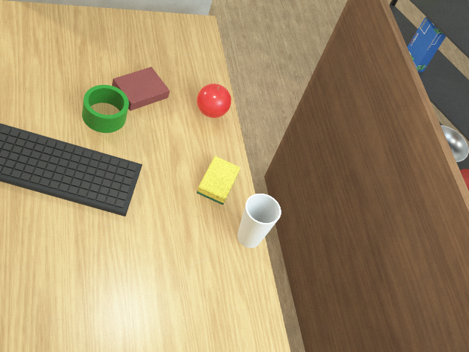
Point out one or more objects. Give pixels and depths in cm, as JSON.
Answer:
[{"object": "box", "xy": [141, 87], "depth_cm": 157.4}, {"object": "keyboard", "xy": [67, 170], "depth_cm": 140.5}]

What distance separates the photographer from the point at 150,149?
1510 mm

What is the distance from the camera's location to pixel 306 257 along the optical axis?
2.12 metres

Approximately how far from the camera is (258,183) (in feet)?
8.10

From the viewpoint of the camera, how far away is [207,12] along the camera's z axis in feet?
6.32

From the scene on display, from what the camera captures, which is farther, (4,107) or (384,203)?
(384,203)

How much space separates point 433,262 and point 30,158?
2.813 feet

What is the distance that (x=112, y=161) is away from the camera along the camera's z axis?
1445 mm

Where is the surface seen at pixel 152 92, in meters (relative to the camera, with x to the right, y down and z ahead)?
(-0.185, -0.188, 1.574)

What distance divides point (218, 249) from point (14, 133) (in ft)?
1.57

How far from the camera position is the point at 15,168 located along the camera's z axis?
1.38 m

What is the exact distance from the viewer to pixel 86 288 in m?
1.28

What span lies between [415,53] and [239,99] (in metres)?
0.70

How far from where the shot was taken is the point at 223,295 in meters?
1.34

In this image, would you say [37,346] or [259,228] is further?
[259,228]

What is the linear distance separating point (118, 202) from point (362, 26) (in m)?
0.81

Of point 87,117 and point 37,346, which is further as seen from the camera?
point 87,117

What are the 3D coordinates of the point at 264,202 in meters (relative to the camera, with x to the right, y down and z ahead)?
(0.060, 0.051, 1.388)
